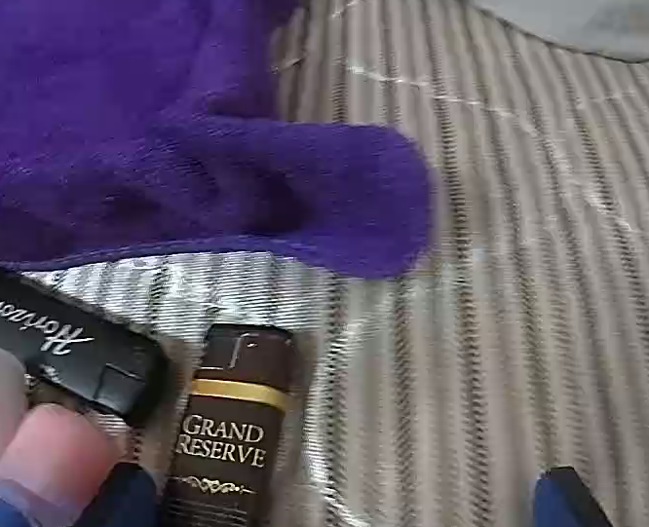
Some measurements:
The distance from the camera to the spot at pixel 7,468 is 9.8 cm.
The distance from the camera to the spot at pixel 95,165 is 13.2 cm.
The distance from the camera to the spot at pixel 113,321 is 14.1 cm.
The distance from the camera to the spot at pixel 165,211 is 14.2 cm.
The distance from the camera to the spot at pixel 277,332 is 13.7 cm.
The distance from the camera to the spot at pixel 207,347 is 13.5 cm.
